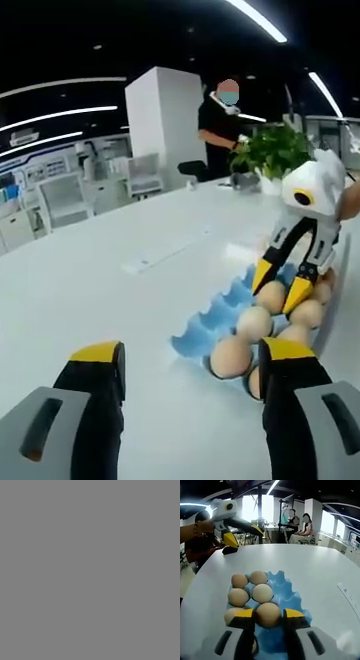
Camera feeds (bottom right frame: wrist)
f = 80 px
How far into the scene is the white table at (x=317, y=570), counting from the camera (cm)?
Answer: 29
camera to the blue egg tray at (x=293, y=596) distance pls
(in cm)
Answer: 15
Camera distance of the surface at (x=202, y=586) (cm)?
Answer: 19
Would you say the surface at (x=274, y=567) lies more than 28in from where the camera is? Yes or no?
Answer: no
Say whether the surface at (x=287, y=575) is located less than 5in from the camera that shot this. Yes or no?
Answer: no
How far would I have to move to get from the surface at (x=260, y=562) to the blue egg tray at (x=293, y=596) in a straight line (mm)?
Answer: 209
